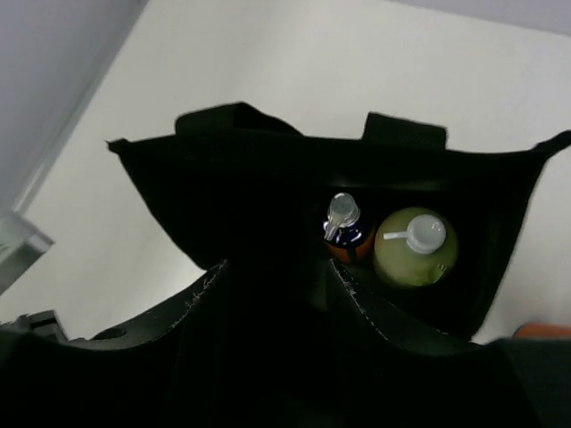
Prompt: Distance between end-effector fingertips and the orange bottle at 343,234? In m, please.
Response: 0.169m

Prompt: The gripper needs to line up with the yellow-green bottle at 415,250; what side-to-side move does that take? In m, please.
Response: right: 0.111m

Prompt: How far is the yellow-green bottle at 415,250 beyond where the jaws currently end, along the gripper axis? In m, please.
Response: 0.083m

